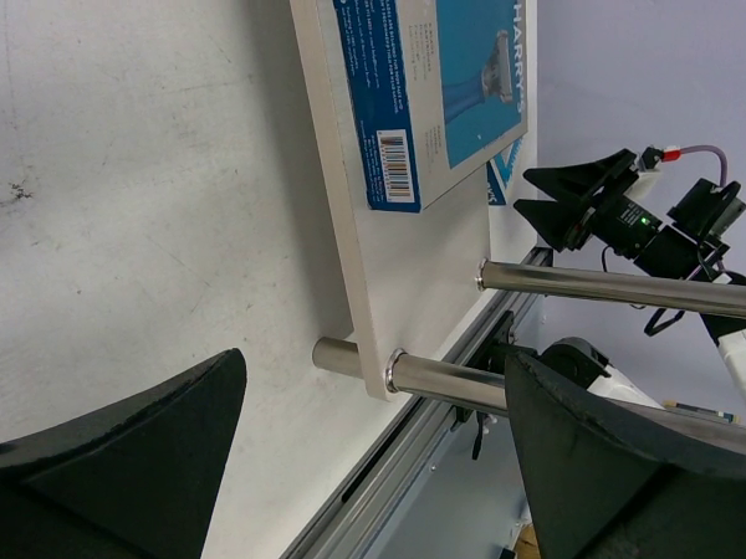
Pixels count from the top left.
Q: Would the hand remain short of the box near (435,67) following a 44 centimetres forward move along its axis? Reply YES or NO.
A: NO
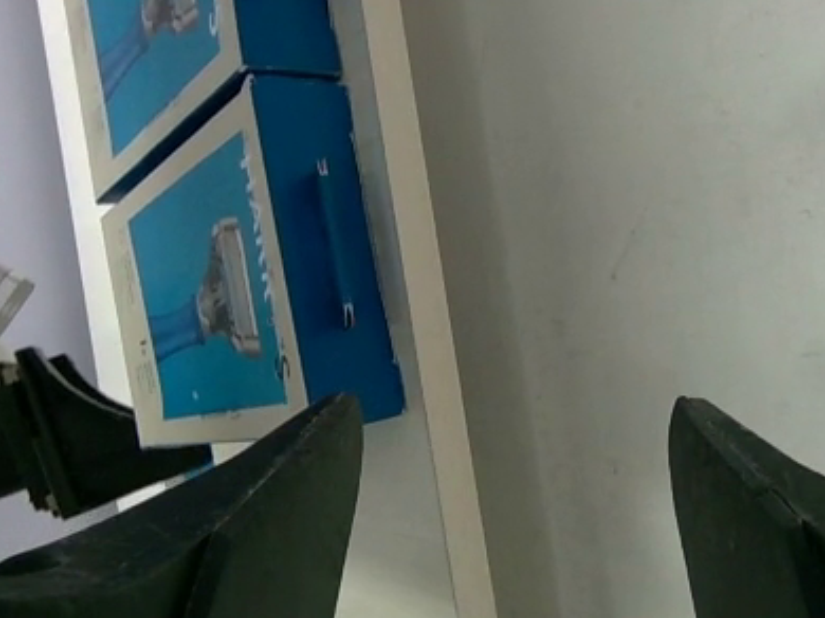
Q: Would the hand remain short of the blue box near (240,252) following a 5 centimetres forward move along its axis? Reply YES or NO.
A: YES
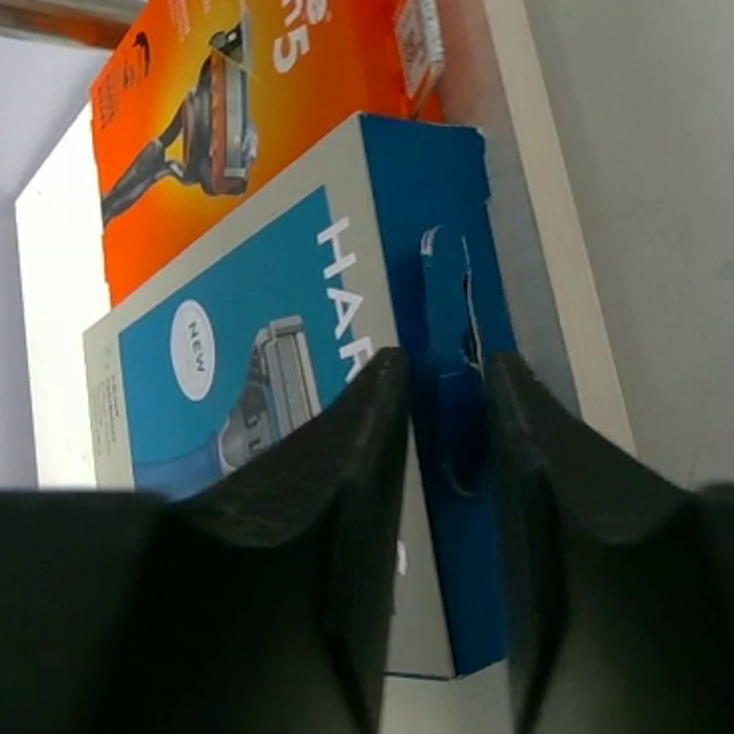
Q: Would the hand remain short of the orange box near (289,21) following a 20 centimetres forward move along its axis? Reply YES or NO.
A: NO
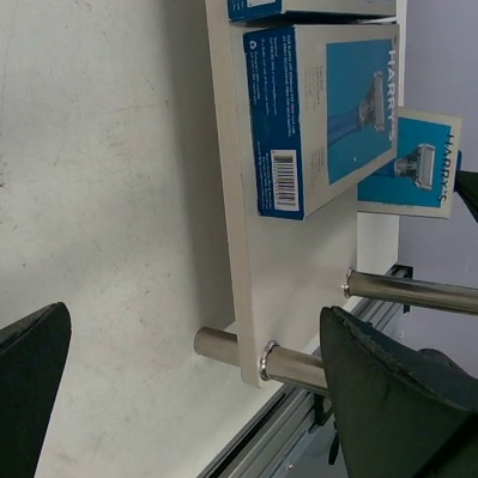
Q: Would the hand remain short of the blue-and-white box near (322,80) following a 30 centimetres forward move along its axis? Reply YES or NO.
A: NO
